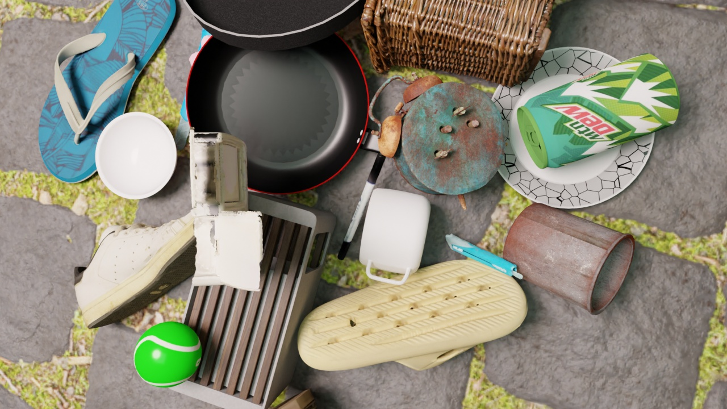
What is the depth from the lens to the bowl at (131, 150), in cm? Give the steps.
Opposite edges: (136, 111), (135, 199)
True span across the line of sight ~ 11.4 cm
Apparent span = sqrt((136 - 135)**2 + (199 - 111)**2) = 88 px
Focal length ~ 520 px
Depth = focal length * true span / apparent span = 520 * 11.4 / 88 = 67.4 cm
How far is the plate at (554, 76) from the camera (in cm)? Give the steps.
Opposite edges: (507, 136), (655, 135)
True span across the line of sight ~ 17.5 cm
Apparent span = sqrt((655 - 507)**2 + (136 - 135)**2) = 148 px
Depth = focal length * true span / apparent span = 520 * 17.5 / 148 = 61.5 cm
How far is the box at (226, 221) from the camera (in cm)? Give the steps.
Opposite edges: (225, 133), (227, 286)
True span across the line of sight ~ 13.8 cm
Apparent span = sqrt((227 - 225)**2 + (286 - 133)**2) = 153 px
Depth = focal length * true span / apparent span = 520 * 13.8 / 153 = 46.9 cm
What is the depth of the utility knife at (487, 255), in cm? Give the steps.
Opposite edges: (445, 238), (522, 275)
True span across the line of sight ~ 9.7 cm
Apparent span = sqrt((522 - 445)**2 + (275 - 238)**2) = 85 px
Depth = focal length * true span / apparent span = 520 * 9.7 / 85 = 59.3 cm
